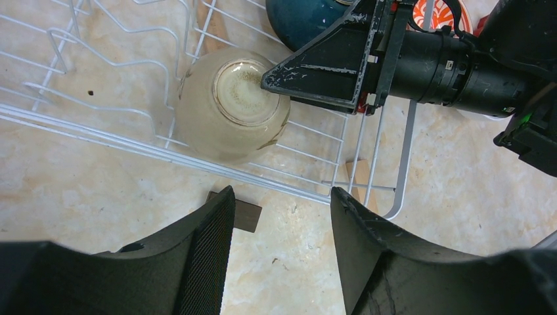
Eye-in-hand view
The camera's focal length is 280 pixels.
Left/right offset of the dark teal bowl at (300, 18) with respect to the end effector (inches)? right: 0.7in
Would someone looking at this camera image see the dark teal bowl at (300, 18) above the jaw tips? yes
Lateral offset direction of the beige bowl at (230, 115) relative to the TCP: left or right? left
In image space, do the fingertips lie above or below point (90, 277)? above
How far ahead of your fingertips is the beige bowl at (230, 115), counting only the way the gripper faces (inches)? about 3.8in
